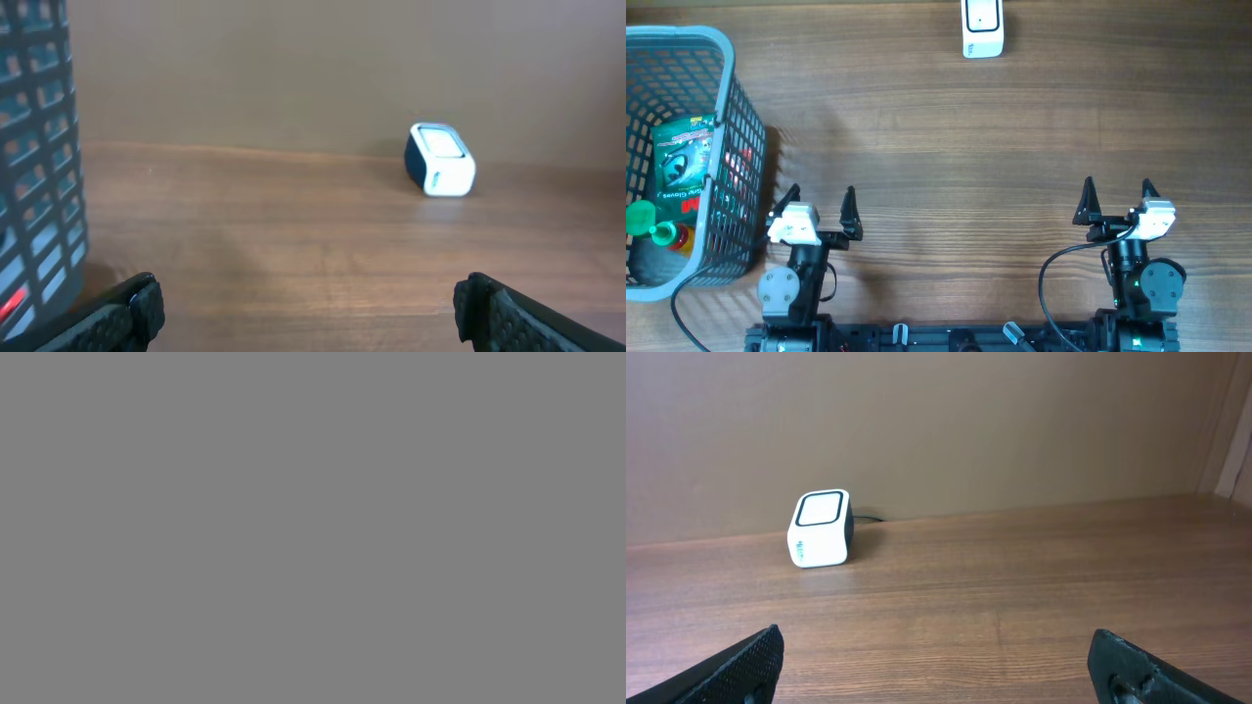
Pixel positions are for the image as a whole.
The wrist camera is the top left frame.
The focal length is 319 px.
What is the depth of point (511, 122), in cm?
66.0
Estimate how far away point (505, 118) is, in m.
0.654
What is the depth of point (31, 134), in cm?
19.3
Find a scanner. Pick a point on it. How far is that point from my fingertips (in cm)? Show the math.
Where the fingertips would meet: pixel (310, 289), depth: about 9.5 cm
Scanner: pixel (441, 160), depth: about 52.1 cm
Forward = object depth - fingertip depth = 52.1 - 9.5 = 42.6 cm
Right of the fingertips: about 21.1 cm
Down from the fingertips: about -6.2 cm
Total distance = sqrt(forward^2 + right^2 + down^2) = sqrt(42.6^2 + 21.1^2 + (-6.2)^2) = 47.9 cm
